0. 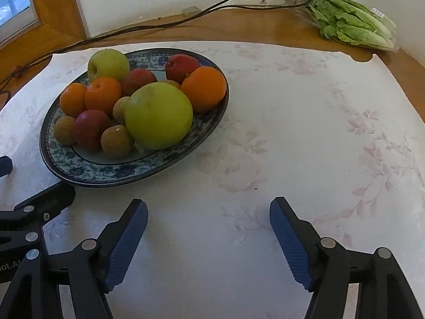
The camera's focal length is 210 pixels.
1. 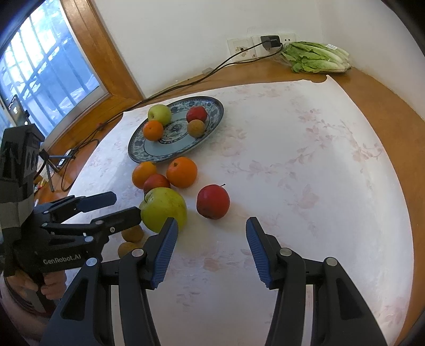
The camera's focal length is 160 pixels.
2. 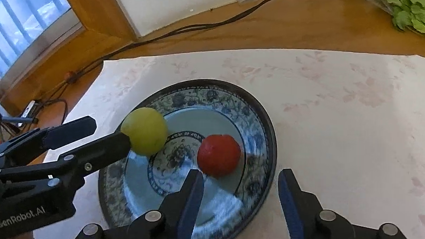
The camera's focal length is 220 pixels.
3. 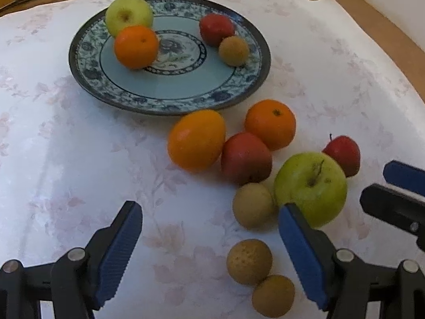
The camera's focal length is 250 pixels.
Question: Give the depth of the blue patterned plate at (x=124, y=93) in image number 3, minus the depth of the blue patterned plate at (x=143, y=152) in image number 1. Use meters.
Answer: -0.084

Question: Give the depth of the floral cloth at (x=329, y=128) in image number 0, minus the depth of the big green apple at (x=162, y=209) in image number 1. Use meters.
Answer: 0.026

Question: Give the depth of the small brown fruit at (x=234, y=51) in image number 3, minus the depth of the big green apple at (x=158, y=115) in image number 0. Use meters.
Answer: 0.069

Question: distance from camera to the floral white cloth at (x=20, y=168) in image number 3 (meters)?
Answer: 0.131

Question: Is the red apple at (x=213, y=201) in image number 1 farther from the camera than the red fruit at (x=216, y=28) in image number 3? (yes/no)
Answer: No.

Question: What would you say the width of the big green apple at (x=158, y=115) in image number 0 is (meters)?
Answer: 0.043

